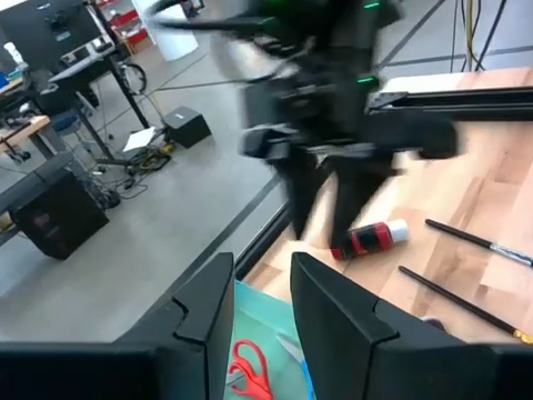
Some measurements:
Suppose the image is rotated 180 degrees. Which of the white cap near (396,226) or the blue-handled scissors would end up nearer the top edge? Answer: The blue-handled scissors.
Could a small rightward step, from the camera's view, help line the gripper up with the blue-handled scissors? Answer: Yes.
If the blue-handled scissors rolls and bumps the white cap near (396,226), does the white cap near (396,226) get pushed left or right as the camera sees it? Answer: Right.
